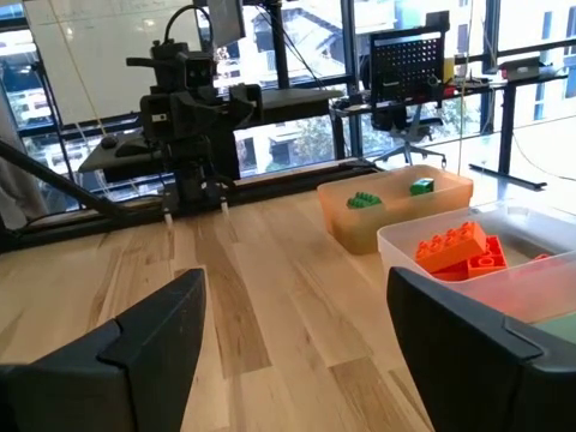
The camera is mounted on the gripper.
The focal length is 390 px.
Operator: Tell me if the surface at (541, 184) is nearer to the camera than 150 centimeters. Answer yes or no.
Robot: No
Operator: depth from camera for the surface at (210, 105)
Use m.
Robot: It's roughly 0.566 meters from the lens.
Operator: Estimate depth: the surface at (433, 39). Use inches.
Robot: That's 90.7 inches.
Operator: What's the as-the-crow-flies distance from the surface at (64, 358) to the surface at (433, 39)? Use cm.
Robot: roughly 263.2 centimeters
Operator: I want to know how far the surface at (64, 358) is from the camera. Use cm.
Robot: Roughly 5.7 centimeters from the viewpoint.
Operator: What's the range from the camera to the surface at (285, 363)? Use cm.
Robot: The camera is 34.4 centimeters from the surface at (285, 363).
